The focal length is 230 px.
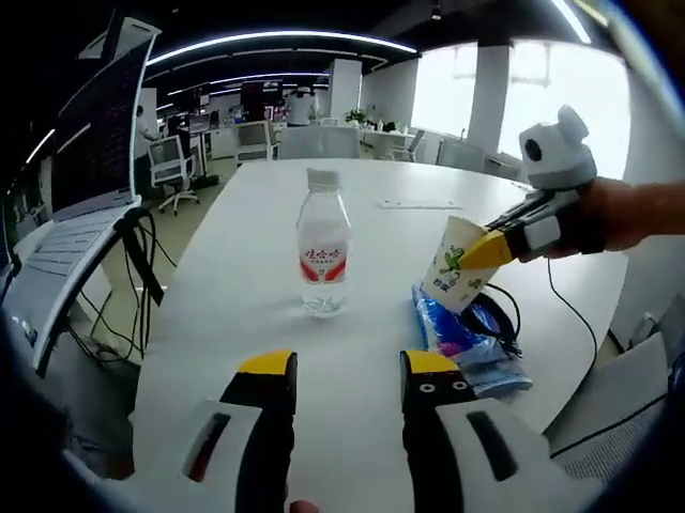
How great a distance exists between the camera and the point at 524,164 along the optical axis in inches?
6.55

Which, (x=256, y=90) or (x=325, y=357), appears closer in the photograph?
(x=325, y=357)

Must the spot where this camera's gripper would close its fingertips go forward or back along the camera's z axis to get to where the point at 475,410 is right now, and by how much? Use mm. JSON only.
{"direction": "back", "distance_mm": 76}

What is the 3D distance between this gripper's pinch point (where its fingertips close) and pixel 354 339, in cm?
13.2

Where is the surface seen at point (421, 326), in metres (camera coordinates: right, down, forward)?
(0.086, 0.086, 0.250)

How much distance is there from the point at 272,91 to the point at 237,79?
344.6 cm

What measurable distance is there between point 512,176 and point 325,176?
273.7 centimetres

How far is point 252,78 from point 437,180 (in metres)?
6.287

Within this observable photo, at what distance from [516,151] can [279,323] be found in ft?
10.254

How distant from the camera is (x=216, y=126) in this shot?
4.080 meters

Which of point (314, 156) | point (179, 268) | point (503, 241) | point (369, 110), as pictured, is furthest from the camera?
point (369, 110)

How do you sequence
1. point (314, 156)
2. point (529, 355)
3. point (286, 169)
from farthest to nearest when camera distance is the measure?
point (314, 156)
point (286, 169)
point (529, 355)

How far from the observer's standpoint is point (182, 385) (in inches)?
6.35

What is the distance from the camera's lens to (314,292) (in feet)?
0.793

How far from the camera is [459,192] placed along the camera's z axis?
783 mm

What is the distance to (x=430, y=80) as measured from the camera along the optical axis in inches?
122.81

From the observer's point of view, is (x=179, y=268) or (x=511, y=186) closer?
(x=179, y=268)

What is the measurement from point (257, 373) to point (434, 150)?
160.43 inches

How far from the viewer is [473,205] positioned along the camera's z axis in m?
0.681

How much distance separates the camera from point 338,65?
412.7cm

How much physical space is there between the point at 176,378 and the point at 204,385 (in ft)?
0.133

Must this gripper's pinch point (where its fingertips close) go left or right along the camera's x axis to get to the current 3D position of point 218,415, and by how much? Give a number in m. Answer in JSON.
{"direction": "left", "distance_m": 0.038}

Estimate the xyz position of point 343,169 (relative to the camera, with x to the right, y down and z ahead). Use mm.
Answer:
(-25, -345, 867)

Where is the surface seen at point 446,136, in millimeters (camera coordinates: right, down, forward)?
(1613, -1959, 3113)

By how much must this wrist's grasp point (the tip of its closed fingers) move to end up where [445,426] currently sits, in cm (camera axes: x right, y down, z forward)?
(2.9, -0.3, -8.0)

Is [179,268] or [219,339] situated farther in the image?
[179,268]

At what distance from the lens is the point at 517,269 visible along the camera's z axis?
0.388 m
